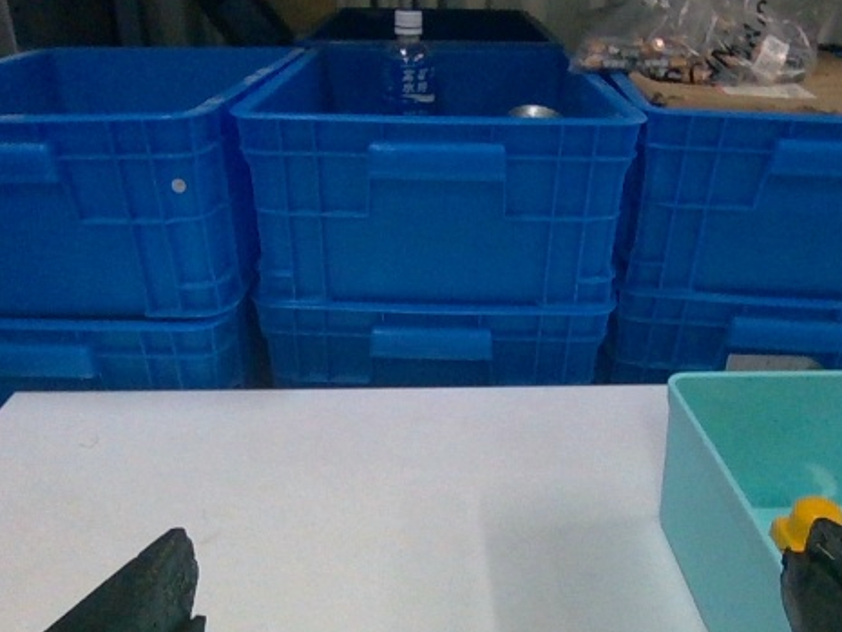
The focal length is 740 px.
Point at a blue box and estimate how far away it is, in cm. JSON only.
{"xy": [469, 205], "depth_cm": 57.7}
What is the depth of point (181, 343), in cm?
59.0
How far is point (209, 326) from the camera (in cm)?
58.5
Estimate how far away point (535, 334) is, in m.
0.633
